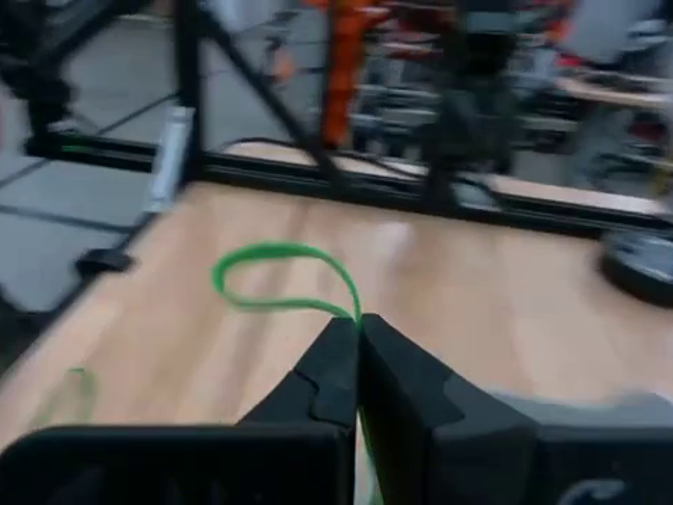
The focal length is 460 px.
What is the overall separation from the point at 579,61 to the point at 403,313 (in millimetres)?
2142

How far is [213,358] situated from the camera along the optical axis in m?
0.380

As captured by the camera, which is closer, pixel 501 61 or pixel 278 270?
pixel 501 61

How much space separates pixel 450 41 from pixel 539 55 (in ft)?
6.022

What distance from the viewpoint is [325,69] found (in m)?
2.393

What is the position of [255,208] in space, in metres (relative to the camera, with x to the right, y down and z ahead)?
(-0.110, -0.060, 0.612)

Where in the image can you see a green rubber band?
[285,281]

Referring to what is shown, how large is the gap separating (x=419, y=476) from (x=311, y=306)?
0.395m

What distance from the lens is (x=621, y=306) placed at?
0.518 metres

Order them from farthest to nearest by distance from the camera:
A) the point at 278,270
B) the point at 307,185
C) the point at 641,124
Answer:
the point at 641,124
the point at 307,185
the point at 278,270

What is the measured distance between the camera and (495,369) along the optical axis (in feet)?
1.353

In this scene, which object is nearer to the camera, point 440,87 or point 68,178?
point 440,87

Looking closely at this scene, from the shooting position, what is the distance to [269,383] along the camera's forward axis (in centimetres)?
36.7

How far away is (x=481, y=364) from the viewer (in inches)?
16.41

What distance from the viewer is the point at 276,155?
736 millimetres

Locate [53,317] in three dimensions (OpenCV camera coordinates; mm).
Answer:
(-256, 59, 394)

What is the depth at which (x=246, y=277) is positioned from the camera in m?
0.482

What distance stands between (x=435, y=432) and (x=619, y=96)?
94.82 inches
